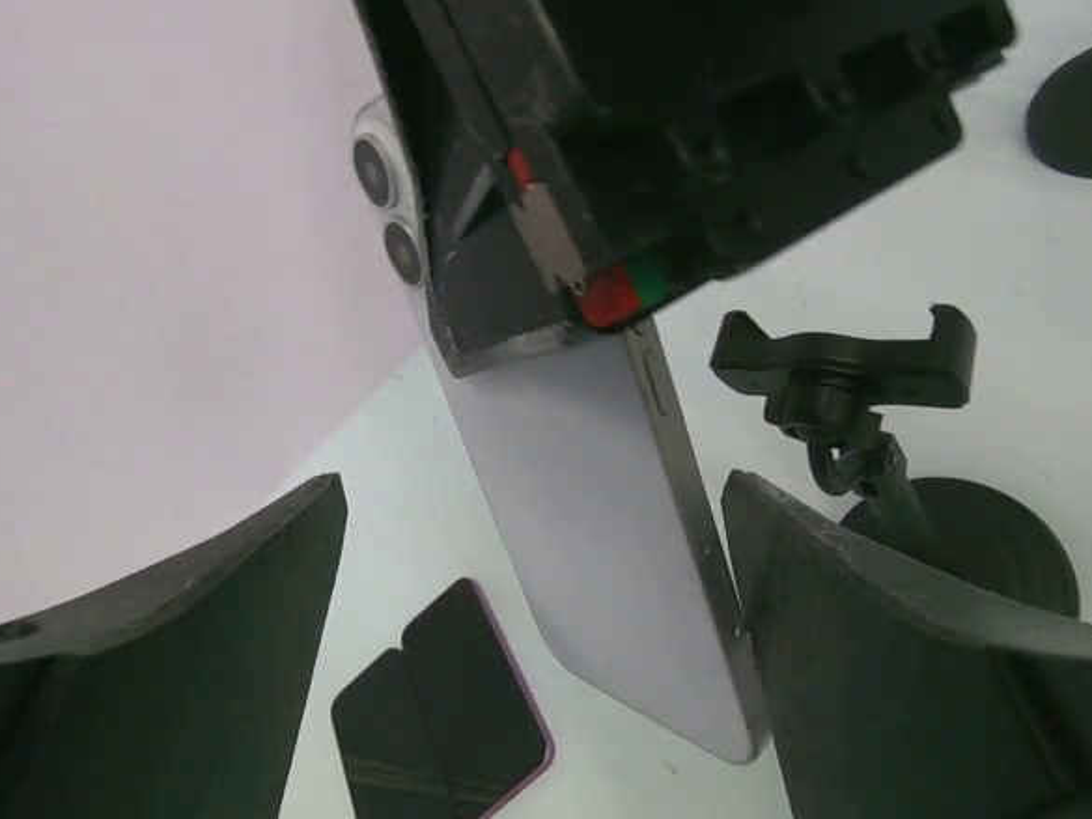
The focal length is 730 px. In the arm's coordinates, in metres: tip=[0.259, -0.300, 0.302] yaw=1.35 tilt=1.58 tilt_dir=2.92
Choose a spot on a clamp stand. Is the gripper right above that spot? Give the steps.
Clamp stand: pixel (822, 381)
Spot straight below the gripper: (557, 483)
Gap right in the picture ≈ 0.050 m
Gap up in the picture ≈ 0.062 m
Picture right, in the arm's axes = (cos(yaw), sin(yaw)) = (cos(1.35), sin(1.35)) = (0.219, 0.976)
Picture up, in the arm's axes = (-sin(yaw), cos(yaw)) = (-0.976, 0.219)
Move = gap right × picture right + gap up × picture up = 0.050 × (0.219, 0.976) + 0.062 × (-0.976, 0.219) = (-0.050, 0.062) m
Goal = tip + move = (0.259, -0.300) + (-0.050, 0.062) = (0.209, -0.238) m
Length of the move = √((-0.050)² + 0.062²) = 0.080 m
Lined up (within 0.02 m)? 0.080 ≥ 0.02, so no
